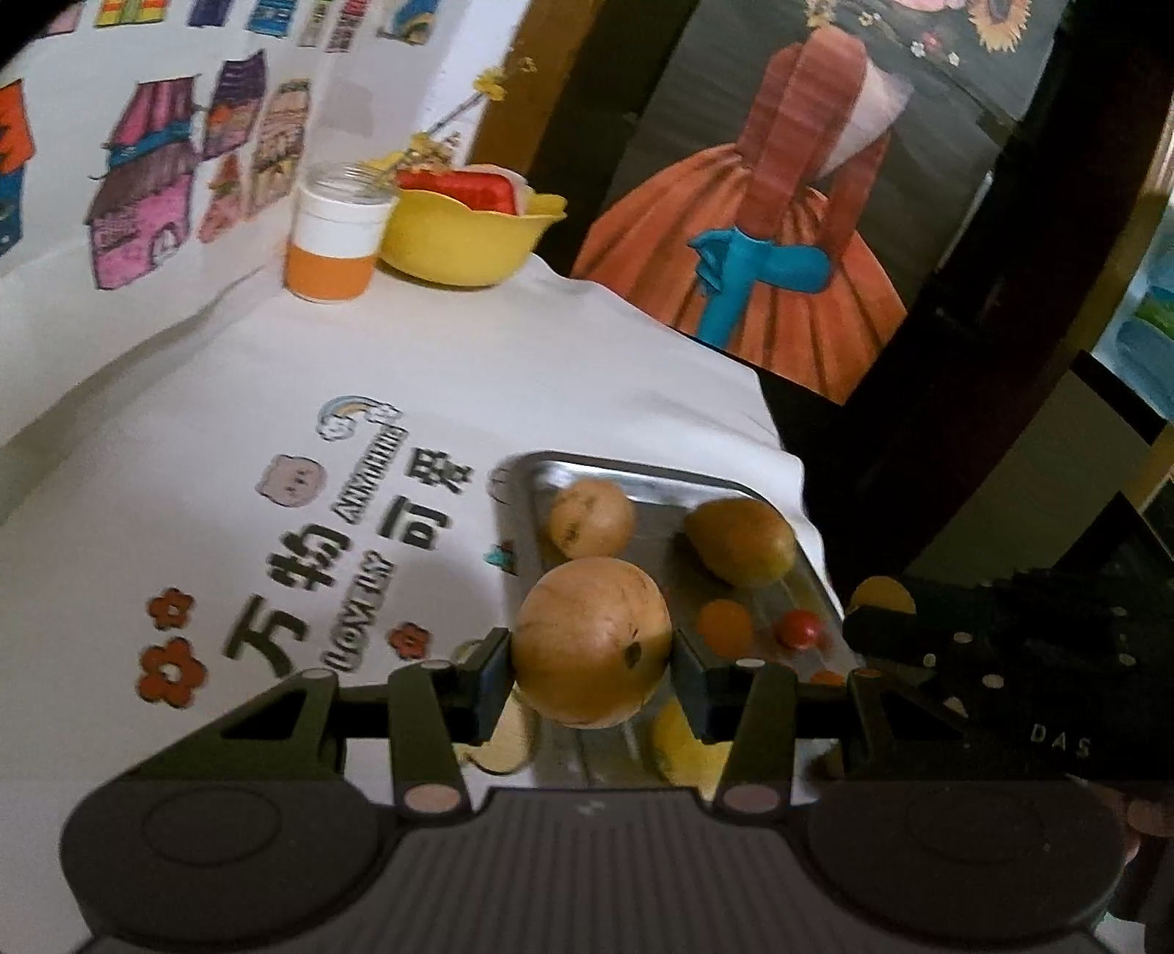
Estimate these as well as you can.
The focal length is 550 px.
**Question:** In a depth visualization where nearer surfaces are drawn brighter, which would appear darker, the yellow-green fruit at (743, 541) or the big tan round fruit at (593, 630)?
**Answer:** the yellow-green fruit

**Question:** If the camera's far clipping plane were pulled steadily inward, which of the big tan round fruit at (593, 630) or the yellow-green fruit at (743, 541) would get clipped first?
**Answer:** the yellow-green fruit

